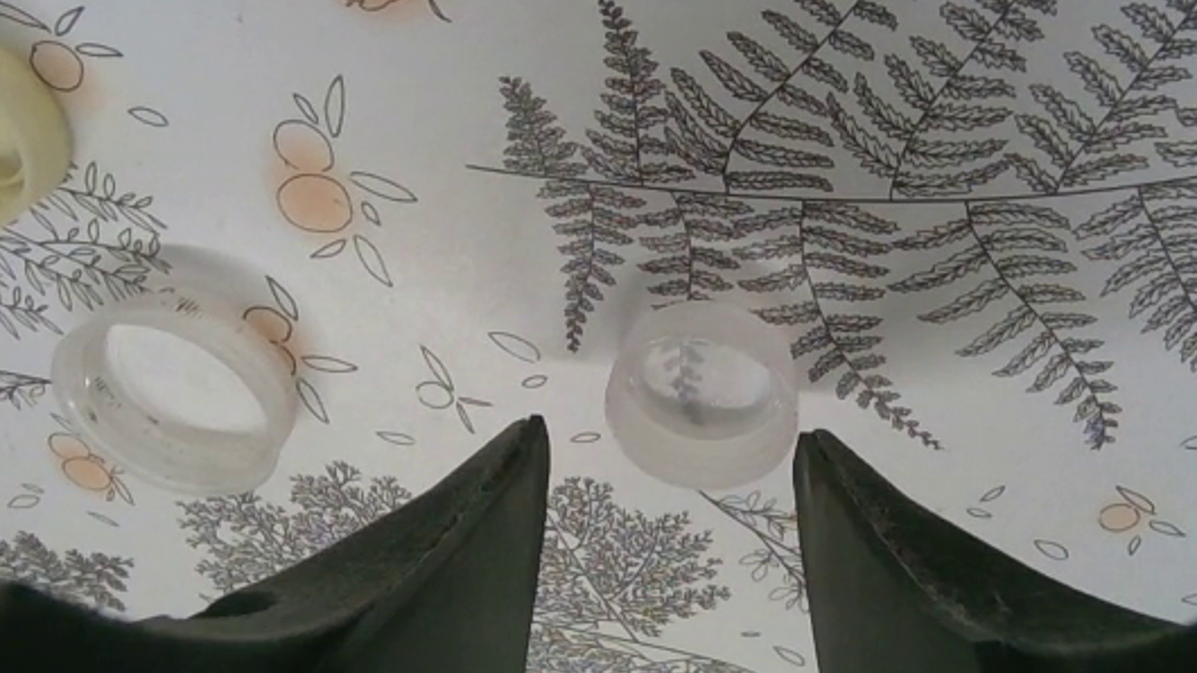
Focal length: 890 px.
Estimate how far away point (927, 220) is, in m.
0.14
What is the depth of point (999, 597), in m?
0.08
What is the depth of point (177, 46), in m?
0.13
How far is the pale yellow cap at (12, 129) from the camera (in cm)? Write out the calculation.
True size ≈ 2.6 cm
Endpoints: (12, 53), (12, 220)
Size in the image = 220 − 53 = 167 px
Depth = focal length × true size / size in the image = 890 × 2.6 / 167 = 13.9 cm
